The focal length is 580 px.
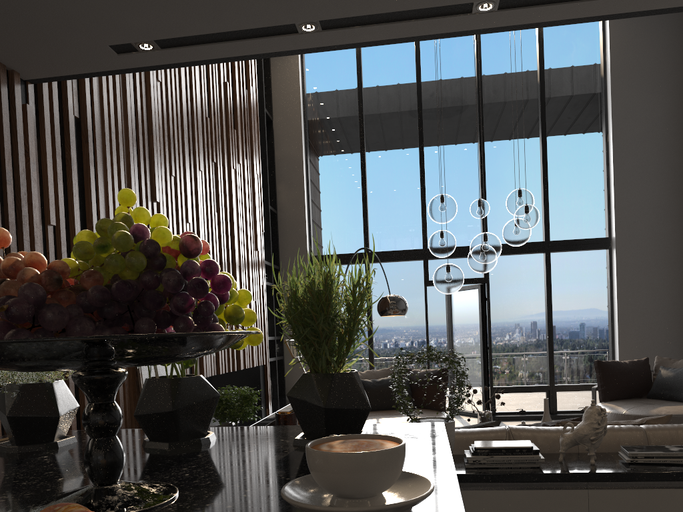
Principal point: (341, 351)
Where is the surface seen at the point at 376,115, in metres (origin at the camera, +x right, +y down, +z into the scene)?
(0.52, -3.48, 8.62)

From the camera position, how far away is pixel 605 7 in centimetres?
244

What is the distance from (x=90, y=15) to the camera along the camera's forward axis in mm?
2330

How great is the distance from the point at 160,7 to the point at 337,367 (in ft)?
6.84

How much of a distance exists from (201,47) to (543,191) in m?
6.67

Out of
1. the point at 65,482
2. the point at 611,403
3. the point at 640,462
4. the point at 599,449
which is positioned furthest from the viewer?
the point at 611,403

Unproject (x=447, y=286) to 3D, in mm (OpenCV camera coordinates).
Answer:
(808, -495, 4463)

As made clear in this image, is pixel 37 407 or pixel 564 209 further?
pixel 564 209

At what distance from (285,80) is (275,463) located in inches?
345

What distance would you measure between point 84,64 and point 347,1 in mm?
1300

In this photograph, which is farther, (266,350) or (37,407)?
(266,350)

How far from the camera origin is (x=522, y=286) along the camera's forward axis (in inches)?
332

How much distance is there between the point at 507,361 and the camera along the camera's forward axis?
27.9 ft

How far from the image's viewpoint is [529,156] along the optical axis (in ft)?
27.4

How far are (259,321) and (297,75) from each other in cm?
405

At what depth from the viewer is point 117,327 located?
61 centimetres

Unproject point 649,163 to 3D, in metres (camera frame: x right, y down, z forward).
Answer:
(4.16, -2.53, 7.88)

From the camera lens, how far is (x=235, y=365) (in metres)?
5.84

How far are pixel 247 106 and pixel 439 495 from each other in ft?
22.4

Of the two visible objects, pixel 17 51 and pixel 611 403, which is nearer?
pixel 17 51

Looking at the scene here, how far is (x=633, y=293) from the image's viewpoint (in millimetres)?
7973

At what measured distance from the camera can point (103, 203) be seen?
353 centimetres

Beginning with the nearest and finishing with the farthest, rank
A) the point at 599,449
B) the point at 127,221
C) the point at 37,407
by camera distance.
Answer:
the point at 127,221, the point at 37,407, the point at 599,449
